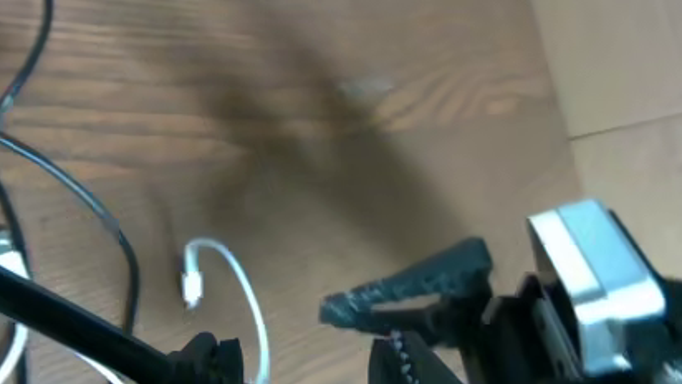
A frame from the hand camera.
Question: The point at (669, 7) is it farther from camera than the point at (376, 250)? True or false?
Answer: true

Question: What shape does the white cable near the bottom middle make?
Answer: It bends over in a hook-like arch.

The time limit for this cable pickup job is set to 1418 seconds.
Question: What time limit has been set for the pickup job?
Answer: The time limit is 1418 seconds.

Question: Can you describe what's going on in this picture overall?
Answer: The camera looks down at a brown wooden surface with black and white cables on it. Dark gripper parts reach in from the bottom and lower right, next to a shiny silver piece. A pale tan surface fills the upper right corner.

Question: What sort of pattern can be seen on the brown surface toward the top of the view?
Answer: It has streaky, wavy wood grain lines.

